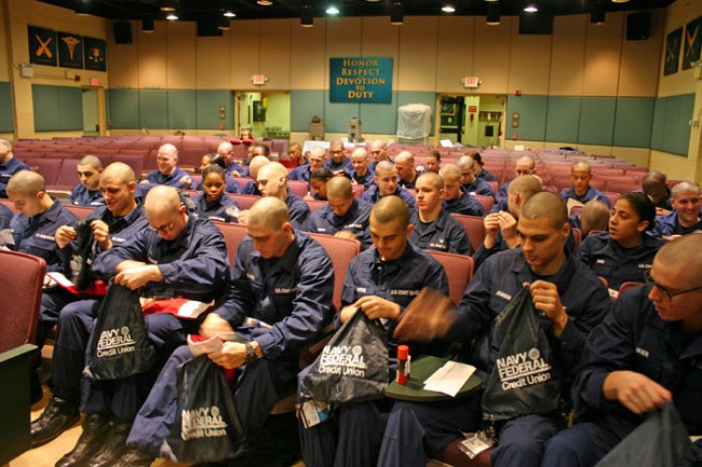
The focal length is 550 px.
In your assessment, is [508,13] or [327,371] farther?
[508,13]

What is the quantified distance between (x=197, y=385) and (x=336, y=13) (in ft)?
44.6

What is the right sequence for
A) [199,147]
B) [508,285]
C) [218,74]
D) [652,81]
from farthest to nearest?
[218,74]
[652,81]
[199,147]
[508,285]

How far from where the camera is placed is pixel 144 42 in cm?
1723

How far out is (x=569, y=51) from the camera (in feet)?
47.6

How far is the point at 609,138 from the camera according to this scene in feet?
47.5

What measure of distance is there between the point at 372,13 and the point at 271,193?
41.6ft

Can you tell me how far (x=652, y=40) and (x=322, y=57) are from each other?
28.9ft

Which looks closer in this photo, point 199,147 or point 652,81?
point 199,147

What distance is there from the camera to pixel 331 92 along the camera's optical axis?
16.2 meters

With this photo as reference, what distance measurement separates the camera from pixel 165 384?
2.35 m

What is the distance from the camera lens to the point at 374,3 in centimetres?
1484

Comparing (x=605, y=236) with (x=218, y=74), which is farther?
(x=218, y=74)

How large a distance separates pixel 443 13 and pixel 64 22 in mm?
10581

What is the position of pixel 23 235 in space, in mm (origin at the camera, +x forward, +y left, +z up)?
(3545, 2129, -14)

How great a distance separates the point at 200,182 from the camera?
20.1 feet

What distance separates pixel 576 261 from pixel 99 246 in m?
2.45

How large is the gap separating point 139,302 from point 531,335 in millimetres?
1717

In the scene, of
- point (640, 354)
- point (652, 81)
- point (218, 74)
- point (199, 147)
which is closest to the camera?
point (640, 354)

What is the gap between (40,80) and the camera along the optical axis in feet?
47.5

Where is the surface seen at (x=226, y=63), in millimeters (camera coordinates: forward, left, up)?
(16875, 3857, 5277)

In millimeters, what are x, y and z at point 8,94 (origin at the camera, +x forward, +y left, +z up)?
(13555, 8517, 3460)

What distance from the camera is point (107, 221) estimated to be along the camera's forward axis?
3.47 m
